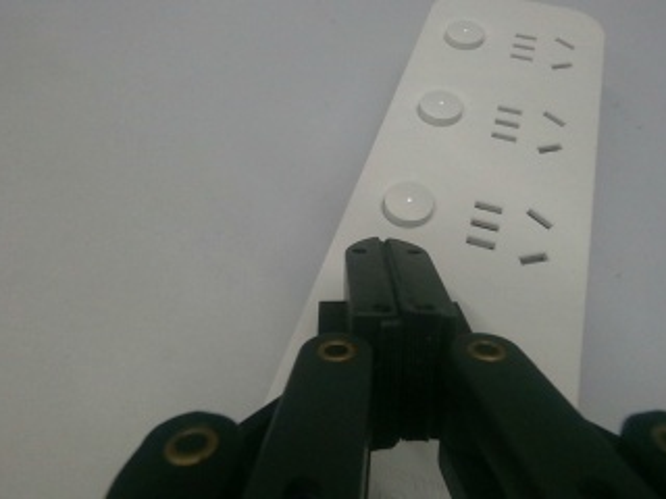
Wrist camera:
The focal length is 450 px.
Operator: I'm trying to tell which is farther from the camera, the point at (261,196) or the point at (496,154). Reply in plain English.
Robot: Depth comparison of the point at (261,196) and the point at (496,154): the farther is the point at (261,196).
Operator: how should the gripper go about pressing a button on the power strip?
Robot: keep the jaws closed and push gently straight down on the button, staying clear of the socket slots.
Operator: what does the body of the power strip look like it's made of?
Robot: hard white plastic
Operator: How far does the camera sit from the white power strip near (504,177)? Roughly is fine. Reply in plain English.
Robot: From the lens, the white power strip near (504,177) is about 14 cm away.
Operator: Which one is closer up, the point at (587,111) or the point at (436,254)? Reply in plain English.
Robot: The nearer to the camera, of the point at (587,111) and the point at (436,254), is the point at (436,254).
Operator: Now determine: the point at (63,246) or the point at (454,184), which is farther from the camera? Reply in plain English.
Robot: Of the point at (63,246) and the point at (454,184), the one sitting further away is the point at (63,246).
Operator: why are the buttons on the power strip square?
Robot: they aren't square, the buttons are round.
